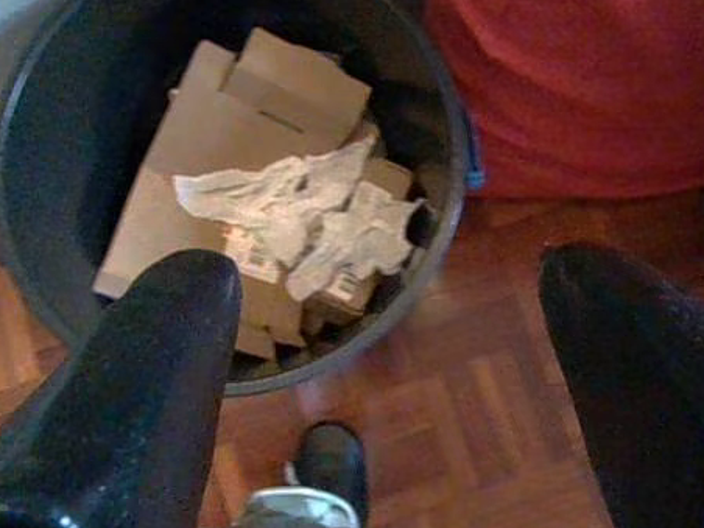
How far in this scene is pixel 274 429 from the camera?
646mm

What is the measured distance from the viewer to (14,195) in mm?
397

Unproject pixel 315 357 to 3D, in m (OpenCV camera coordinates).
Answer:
(-0.023, 0.058, 0.400)

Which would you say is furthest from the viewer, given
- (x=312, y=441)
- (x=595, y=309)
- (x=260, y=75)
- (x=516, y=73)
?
(x=312, y=441)

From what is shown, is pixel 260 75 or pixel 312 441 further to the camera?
pixel 312 441

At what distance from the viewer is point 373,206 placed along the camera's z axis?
487mm

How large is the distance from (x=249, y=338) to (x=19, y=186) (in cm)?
18.9

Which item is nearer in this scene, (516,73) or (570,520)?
(516,73)

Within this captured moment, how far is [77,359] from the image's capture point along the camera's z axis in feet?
0.23

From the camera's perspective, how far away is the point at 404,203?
0.47 m

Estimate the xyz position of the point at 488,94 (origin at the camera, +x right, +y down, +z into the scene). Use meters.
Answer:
(0.094, -0.118, 0.423)

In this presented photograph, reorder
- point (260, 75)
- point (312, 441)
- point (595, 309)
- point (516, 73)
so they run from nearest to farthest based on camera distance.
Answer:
point (595, 309) → point (516, 73) → point (260, 75) → point (312, 441)

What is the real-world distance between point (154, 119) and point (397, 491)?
419mm

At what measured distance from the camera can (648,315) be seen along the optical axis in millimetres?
71

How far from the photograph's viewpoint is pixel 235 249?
0.52 metres

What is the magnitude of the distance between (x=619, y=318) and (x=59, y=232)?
426 mm

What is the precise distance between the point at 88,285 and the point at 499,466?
1.381 feet

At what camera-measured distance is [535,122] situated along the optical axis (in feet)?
1.46

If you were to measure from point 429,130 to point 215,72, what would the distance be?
0.550 feet

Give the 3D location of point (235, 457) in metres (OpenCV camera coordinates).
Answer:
(-0.116, 0.193, 0.647)

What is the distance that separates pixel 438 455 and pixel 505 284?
0.604ft

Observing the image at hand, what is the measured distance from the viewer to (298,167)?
504mm

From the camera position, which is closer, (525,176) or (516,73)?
(516,73)
